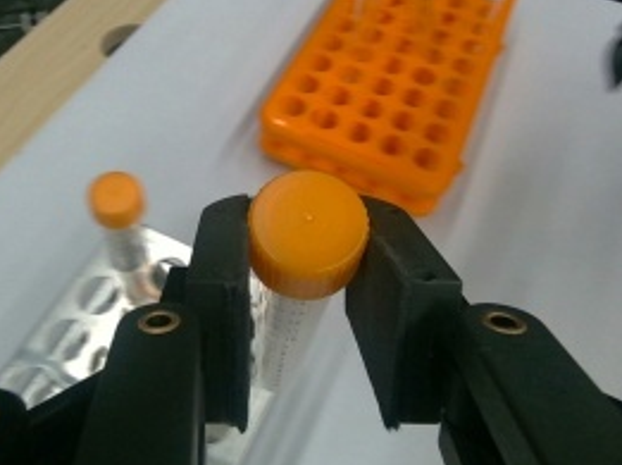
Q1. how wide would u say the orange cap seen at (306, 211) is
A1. about 2.0 cm

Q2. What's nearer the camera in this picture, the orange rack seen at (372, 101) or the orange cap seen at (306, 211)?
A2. the orange cap

